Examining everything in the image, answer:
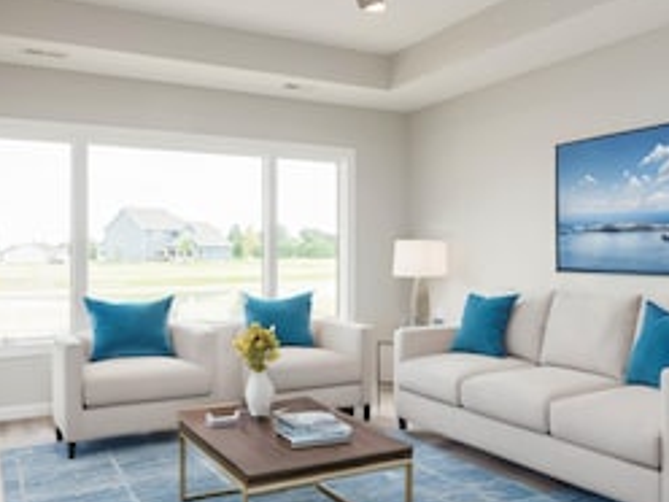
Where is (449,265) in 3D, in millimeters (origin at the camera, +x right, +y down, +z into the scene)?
(975, 148, 6088)

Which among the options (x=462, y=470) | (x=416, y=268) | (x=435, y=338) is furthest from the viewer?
(x=416, y=268)

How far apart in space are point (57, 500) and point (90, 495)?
0.49 ft

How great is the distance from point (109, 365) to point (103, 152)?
1.84 meters

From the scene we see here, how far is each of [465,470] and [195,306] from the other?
2821 mm

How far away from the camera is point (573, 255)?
484 centimetres

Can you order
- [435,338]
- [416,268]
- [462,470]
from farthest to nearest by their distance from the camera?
[416,268] > [435,338] > [462,470]

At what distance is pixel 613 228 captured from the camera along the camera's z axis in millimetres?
4565

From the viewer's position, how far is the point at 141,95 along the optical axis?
5.49 m

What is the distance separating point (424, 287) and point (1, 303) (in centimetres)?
345

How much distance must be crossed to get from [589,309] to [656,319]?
0.52m

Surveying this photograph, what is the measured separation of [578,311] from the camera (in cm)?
421

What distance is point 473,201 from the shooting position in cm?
586

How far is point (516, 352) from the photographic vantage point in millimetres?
4573

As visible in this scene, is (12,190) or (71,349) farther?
(12,190)

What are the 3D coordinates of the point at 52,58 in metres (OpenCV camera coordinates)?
(-1.90, -1.28, 4.92)

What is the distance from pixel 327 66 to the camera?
18.3 ft

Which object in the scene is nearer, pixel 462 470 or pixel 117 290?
pixel 462 470

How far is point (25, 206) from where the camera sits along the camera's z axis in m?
5.20

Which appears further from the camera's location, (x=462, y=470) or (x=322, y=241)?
(x=322, y=241)

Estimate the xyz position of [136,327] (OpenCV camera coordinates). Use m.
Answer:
(-1.31, 0.52, 4.70)

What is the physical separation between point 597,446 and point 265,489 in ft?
5.03

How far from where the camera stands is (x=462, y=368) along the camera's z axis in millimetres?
4221
